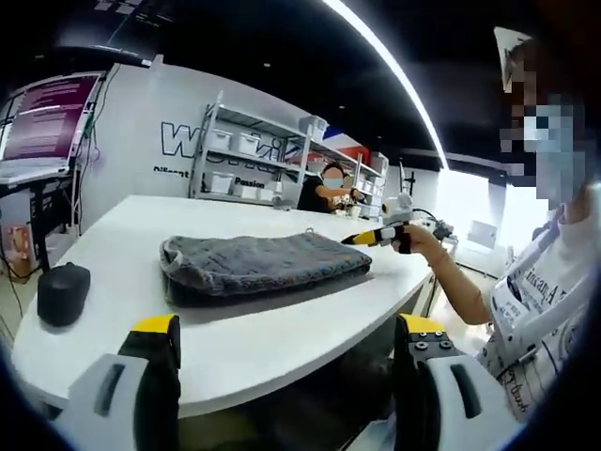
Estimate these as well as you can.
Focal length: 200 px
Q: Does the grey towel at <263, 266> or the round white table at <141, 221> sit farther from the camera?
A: the round white table
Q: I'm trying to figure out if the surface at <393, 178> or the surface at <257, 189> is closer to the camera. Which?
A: the surface at <257, 189>
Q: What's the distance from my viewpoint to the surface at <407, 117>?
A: 10.3 ft
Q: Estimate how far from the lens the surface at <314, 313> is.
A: 0.7 ft
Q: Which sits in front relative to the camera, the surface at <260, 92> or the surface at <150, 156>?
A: the surface at <150, 156>
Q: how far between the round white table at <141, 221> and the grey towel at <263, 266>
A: 1.3 ft
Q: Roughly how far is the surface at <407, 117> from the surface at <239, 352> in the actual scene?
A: 14.7 ft
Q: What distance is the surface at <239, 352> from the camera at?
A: 0.4 ft
